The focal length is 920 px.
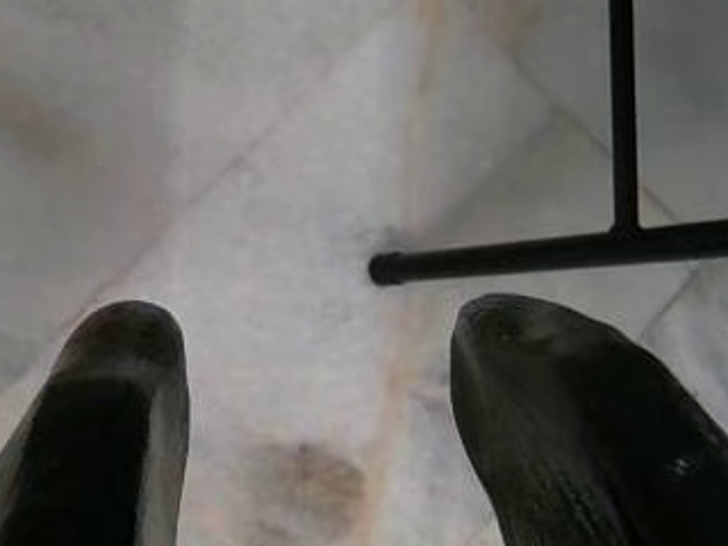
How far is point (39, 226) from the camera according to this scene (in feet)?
2.04

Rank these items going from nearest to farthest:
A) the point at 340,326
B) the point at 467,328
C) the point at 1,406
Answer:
1. the point at 467,328
2. the point at 1,406
3. the point at 340,326

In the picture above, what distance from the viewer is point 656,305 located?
0.77m

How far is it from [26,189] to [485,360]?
58.8 cm

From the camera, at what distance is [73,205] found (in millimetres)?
631

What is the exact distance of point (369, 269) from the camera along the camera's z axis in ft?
2.27

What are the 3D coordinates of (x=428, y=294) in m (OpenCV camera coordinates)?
(0.046, 0.017, 0.708)

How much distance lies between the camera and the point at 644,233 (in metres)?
0.57

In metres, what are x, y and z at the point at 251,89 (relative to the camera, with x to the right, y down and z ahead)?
(-0.084, -0.135, 0.677)

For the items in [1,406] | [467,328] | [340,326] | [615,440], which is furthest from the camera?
[340,326]

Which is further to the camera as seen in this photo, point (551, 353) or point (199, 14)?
point (199, 14)

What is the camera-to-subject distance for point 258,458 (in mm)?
659

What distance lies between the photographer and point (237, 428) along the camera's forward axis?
65.6 centimetres

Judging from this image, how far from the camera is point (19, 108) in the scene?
0.62 metres

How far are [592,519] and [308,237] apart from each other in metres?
0.62

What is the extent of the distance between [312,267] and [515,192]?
0.17m

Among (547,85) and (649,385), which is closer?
(649,385)

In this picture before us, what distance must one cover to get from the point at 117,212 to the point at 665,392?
0.60m

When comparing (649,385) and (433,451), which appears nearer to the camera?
(649,385)

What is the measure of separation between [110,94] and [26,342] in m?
0.19

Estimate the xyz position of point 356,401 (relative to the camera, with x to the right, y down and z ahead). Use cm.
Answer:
(-0.8, 9.5, 68.4)

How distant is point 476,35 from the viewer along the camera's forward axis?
0.74m

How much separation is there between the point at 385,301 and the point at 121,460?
63.3cm
